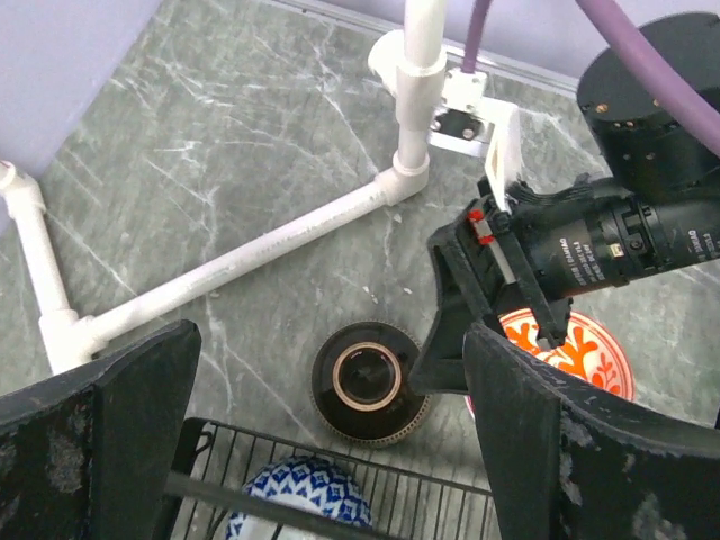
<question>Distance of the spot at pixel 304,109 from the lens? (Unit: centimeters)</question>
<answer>53.2 cm or so.</answer>
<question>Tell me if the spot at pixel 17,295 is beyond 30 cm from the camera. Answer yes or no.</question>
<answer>Yes.</answer>
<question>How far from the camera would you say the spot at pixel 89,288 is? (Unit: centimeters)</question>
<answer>48.6 cm or so.</answer>
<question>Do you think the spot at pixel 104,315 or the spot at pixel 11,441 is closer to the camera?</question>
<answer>That's the spot at pixel 11,441.</answer>
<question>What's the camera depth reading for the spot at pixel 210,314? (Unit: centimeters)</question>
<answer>About 46.8 cm.</answer>
